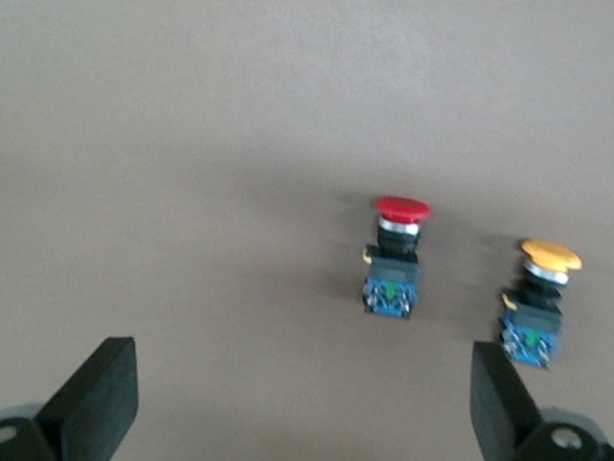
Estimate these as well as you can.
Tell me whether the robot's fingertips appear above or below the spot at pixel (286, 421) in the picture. above
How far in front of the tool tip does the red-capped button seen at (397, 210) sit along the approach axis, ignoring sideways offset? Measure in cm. 22.0
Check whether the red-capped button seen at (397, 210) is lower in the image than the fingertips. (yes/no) no
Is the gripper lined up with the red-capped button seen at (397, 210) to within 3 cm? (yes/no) no
